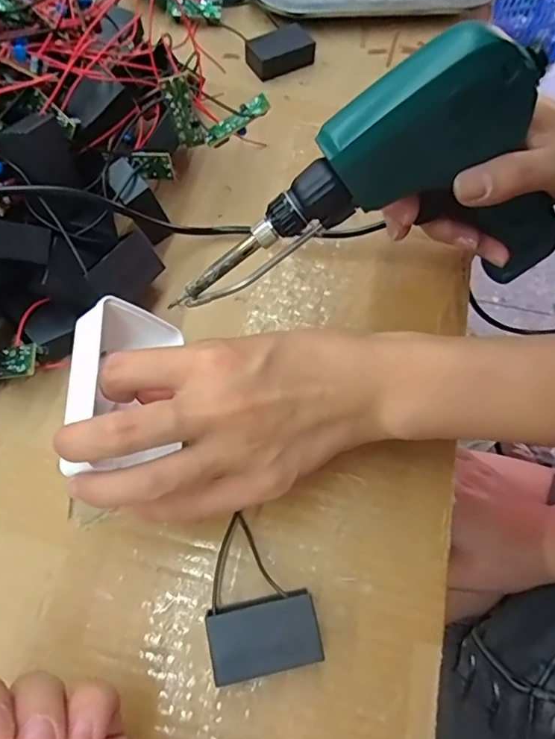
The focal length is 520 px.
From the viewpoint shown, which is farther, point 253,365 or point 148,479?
point 253,365

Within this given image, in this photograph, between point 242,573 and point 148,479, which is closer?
point 148,479

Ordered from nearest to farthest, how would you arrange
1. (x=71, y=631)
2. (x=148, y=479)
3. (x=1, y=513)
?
(x=148, y=479) → (x=71, y=631) → (x=1, y=513)

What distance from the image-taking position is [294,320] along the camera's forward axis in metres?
0.316

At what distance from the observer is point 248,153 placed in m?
0.374

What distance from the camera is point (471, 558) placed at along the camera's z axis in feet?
1.147

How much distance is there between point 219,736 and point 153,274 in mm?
236

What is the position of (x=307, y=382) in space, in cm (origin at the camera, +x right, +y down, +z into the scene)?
(1.3, 0.6, 22.6)

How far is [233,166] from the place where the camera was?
36.8 centimetres

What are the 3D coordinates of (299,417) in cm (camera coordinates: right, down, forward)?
(0.9, 2.1, 22.3)

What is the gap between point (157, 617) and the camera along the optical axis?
243mm

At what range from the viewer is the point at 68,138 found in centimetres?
29.5

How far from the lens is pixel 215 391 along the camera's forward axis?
0.208m

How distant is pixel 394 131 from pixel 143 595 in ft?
0.778

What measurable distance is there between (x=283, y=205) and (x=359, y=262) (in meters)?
0.109

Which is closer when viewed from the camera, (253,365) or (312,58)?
(253,365)

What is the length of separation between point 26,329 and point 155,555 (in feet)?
0.459

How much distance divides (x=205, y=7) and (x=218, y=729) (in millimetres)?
500

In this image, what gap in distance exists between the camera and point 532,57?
22.3 centimetres

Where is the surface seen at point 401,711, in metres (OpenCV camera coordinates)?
(0.055, 0.151, 0.231)

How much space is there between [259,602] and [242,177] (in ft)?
0.895

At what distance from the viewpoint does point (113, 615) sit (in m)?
0.243

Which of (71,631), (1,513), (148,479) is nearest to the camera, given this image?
(148,479)
